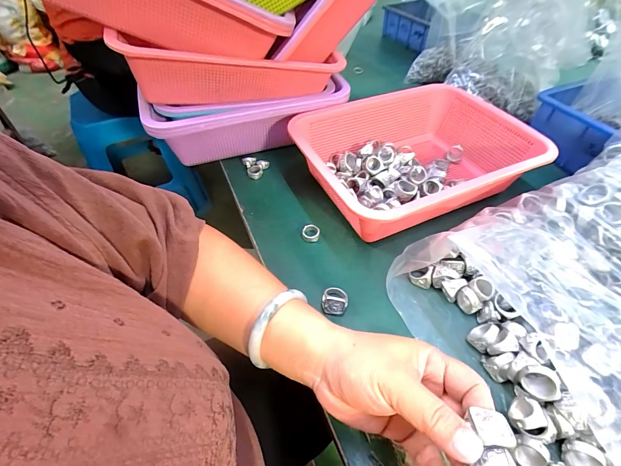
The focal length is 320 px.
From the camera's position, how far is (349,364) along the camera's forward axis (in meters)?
0.21

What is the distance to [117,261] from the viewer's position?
0.720ft

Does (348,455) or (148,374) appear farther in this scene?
(348,455)

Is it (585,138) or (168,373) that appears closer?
(168,373)

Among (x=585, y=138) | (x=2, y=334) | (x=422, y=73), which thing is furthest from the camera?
(x=422, y=73)

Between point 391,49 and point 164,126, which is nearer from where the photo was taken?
point 164,126

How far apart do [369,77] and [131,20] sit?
55.4 cm

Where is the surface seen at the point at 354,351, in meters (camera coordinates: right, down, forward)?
(0.029, 0.079, 0.213)

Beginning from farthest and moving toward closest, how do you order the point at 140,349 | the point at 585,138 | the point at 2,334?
the point at 585,138 > the point at 140,349 > the point at 2,334

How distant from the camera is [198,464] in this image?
18.6 cm

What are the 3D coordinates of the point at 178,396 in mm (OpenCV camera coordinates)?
(-81, 100, 196)

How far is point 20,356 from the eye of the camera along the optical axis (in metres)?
0.14

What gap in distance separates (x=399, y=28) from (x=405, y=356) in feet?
3.05

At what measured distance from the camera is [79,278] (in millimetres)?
181

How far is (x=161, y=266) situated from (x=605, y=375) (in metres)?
0.39

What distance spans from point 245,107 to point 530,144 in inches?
15.41

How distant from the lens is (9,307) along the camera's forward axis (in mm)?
146

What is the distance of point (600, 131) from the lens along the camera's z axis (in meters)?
0.45

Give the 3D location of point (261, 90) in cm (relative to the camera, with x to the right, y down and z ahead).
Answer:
(-7.0, -20.1, 45.4)

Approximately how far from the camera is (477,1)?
25.80 inches

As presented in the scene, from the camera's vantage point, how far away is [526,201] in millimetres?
389

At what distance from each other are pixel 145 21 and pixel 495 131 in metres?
0.48

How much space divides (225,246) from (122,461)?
177 mm
